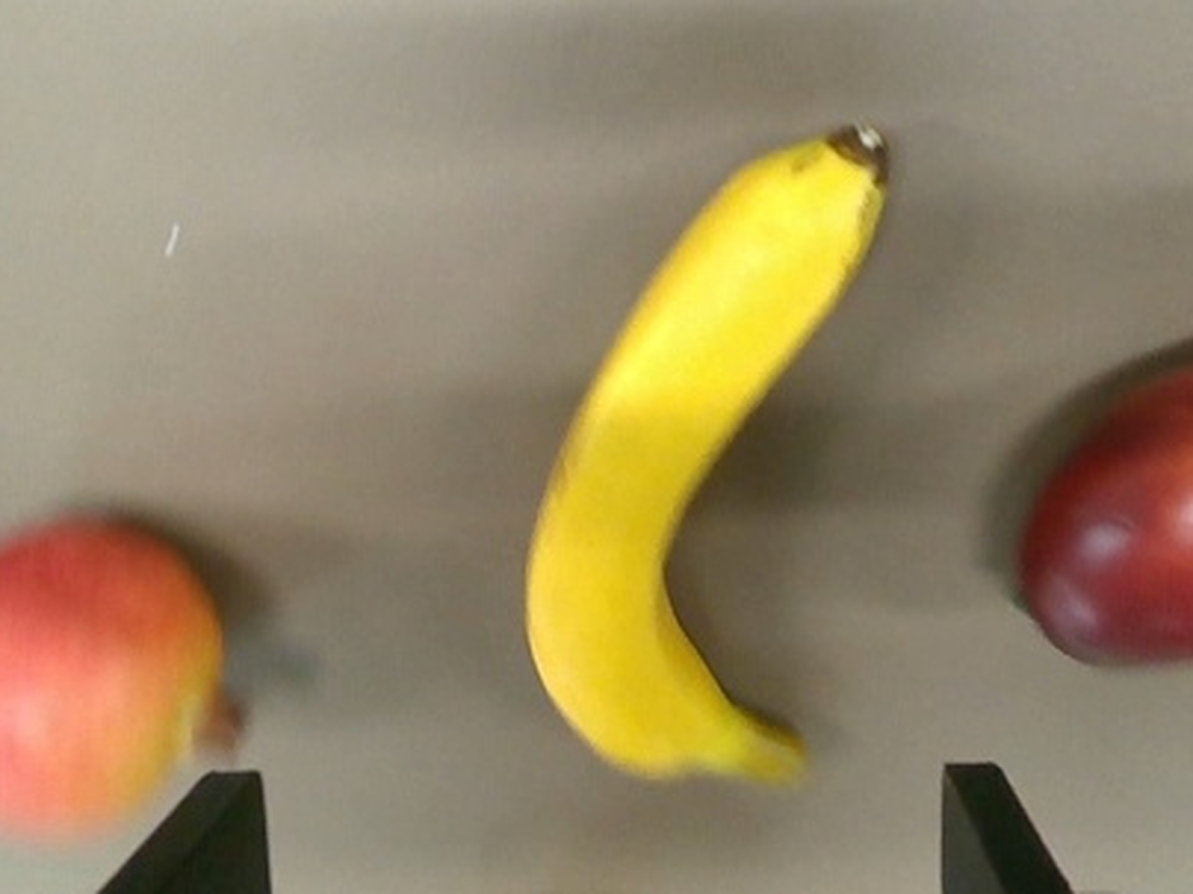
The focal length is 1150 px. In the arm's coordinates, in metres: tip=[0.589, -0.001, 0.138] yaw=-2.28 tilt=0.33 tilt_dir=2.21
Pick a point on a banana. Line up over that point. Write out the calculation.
Banana: pixel (674, 482)
Spot straight below the gripper: (671, 443)
Gap right in the picture ≈ 0.001 m
Gap up in the picture ≈ -0.010 m
Picture right, in the arm's axes = (cos(yaw), sin(yaw)) = (cos(-2.28), sin(-2.28)) = (-0.651, -0.759)
Picture up, in the arm's axes = (-sin(yaw), cos(yaw)) = (0.759, -0.651)
Move = gap right × picture right + gap up × picture up = 0.001 × (-0.651, -0.759) + (-0.010) × (0.759, -0.651) = (-0.008, 0.006) m
Target = tip + move = (0.589, -0.001) + (-0.008, 0.006) = (0.581, 0.005) m
Distance to move = √((-0.008)² + 0.006²) = 0.010 m
Lined up before the move (within 0.02 m)? 0.010 < 0.02, so yes
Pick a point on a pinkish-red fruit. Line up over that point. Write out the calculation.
Pinkish-red fruit: pixel (51, 677)
Spot straight below the gripper: (671, 443)
Gap right in the picture ≈ -0.148 m
Gap up in the picture ≈ -0.052 m
Picture right, in the arm's axes = (cos(yaw), sin(yaw)) = (cos(-2.28), sin(-2.28)) = (-0.651, -0.759)
Picture up, in the arm's axes = (-sin(yaw), cos(yaw)) = (0.759, -0.651)
Move = gap right × picture right + gap up × picture up = -0.148 × (-0.651, -0.759) + (-0.052) × (0.759, -0.651) = (0.057, 0.146) m
Target = tip + move = (0.589, -0.001) + (0.057, 0.146) = (0.646, 0.145) m
Distance to move = √(0.057² + 0.146²) = 0.157 m
Lined up before the move (within 0.02 m)? 0.157 ≥ 0.02, so no
